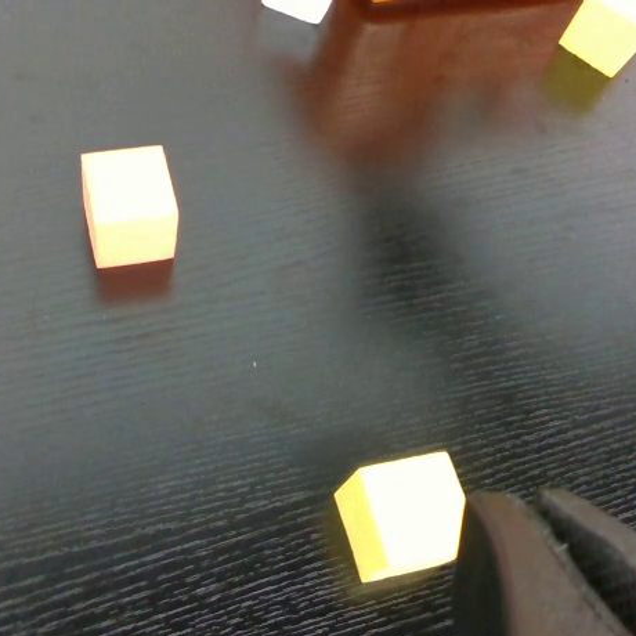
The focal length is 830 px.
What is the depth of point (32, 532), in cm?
32.5
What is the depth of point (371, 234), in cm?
40.7
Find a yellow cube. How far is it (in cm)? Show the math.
Location: (401, 516)
Edge pixels: (390, 461), (417, 571)
Size in the image = sqrt((417 - 390)^2 + (571 - 461)^2) = 113 px
True size ≈ 4.0 cm
Distance = focal length * true size / size in the image = 830 * 4.0 / 113 = 29.4 cm
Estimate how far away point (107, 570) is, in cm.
32.1
